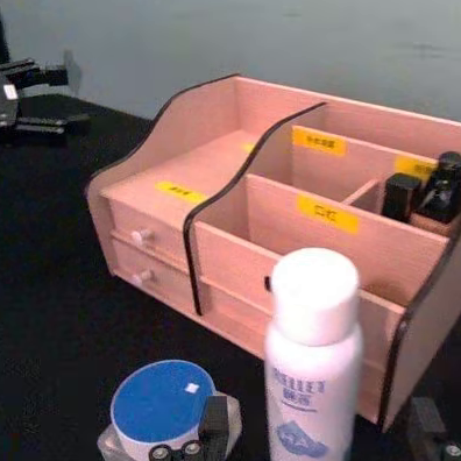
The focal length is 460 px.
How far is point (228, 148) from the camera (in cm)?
44.2
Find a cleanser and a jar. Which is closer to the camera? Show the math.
Cleanser: pixel (311, 377), depth ≈ 18.8 cm
Jar: pixel (167, 419), depth ≈ 23.1 cm
Comparison: 18.8 < 23.1
Closer: cleanser
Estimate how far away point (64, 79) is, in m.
0.443
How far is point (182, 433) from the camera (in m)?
0.224
